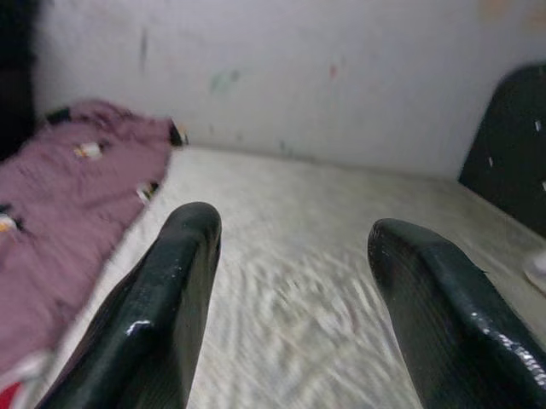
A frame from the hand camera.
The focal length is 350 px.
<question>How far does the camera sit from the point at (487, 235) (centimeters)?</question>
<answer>112.6cm</answer>
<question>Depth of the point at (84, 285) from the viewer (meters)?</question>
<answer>0.601m</answer>
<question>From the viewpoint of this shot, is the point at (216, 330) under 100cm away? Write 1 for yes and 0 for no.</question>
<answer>1</answer>
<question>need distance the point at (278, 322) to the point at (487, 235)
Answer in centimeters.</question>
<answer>86.5cm</answer>
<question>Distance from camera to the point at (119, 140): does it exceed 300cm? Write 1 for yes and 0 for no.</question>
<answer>0</answer>
